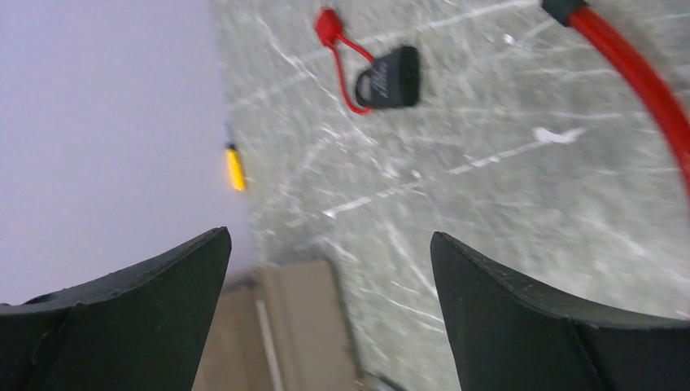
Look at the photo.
the small black padlock at <391, 93> measured width ... 5.0 centimetres
the small black padlock at <391, 93> depth (from camera) ... 33.6 centimetres
